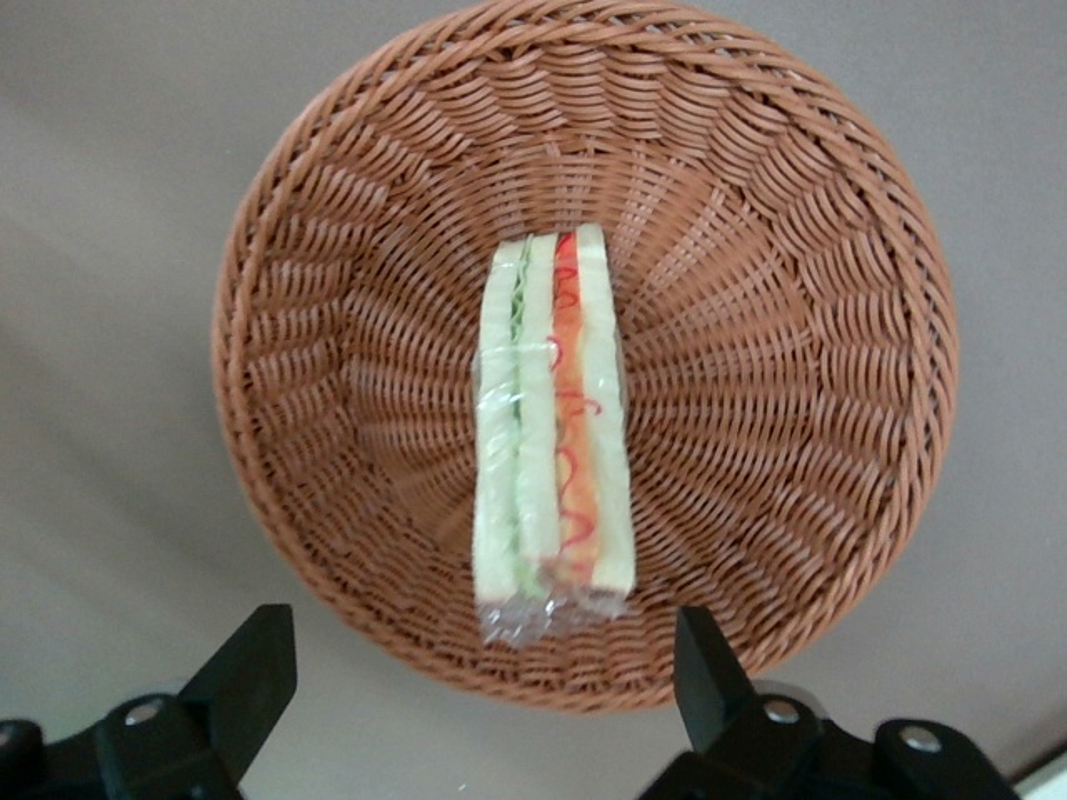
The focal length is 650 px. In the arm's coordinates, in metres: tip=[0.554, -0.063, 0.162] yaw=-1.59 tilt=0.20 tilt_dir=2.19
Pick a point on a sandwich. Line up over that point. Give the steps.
Sandwich: at (554, 435)
Spot straight below the gripper: (513, 556)
Gap right in the image ≈ 0.008 m
Gap up in the image ≈ 0.028 m
Image right, in the arm's axes = (cos(yaw), sin(yaw)) = (cos(-1.59), sin(-1.59)) = (-0.019, -1.000)
Image up, in the arm's axes = (-sin(yaw), cos(yaw)) = (1.000, -0.019)
Move = gap right × image right + gap up × image up = 0.008 × (-0.019, -1.000) + 0.028 × (1.000, -0.019) = (0.028, -0.009) m
Goal = tip + move = (0.554, -0.063) + (0.028, -0.009) = (0.582, -0.072) m
Length of the move = √(0.028² + (-0.009)²) = 0.029 m
Lined up to begin with (within 0.02 m)? 0.029 ≥ 0.02, so no
